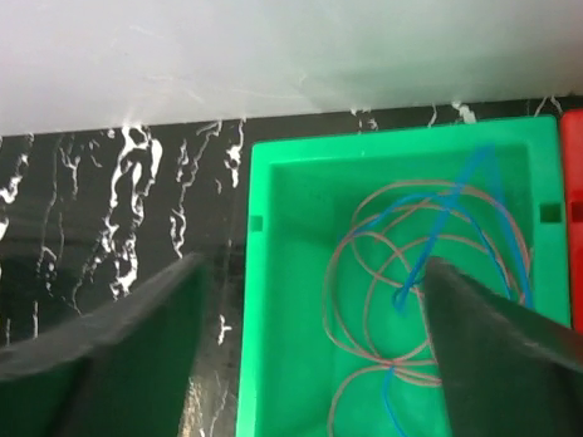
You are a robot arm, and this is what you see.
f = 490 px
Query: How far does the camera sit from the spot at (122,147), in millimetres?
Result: Its depth is about 355 mm.
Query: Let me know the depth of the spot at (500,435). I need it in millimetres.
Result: It's 89 mm away.
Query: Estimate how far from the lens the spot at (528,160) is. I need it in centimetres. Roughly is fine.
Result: Somewhere near 17 cm.
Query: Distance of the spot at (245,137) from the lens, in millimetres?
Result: The camera is 311 mm from the spot at (245,137).
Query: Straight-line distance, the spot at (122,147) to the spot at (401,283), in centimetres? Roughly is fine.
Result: approx 22 cm
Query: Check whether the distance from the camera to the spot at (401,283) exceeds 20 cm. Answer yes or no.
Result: yes
